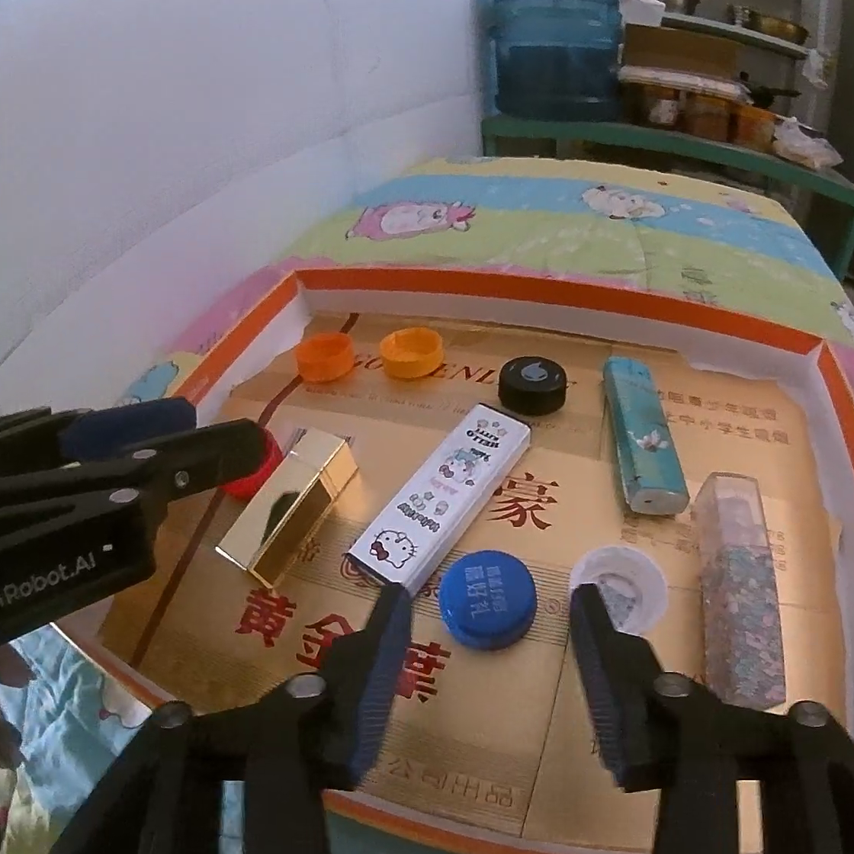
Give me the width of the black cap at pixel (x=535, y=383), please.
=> around 3.0 cm
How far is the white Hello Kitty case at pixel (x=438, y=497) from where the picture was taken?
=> around 15.6 cm
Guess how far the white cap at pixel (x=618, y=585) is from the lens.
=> around 14.0 cm
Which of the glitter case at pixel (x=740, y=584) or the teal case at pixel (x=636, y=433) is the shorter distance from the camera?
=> the glitter case
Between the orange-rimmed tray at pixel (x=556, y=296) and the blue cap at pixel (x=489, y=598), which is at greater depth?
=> the orange-rimmed tray
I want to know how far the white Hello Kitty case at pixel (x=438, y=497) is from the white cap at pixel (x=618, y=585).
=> around 6.5 cm
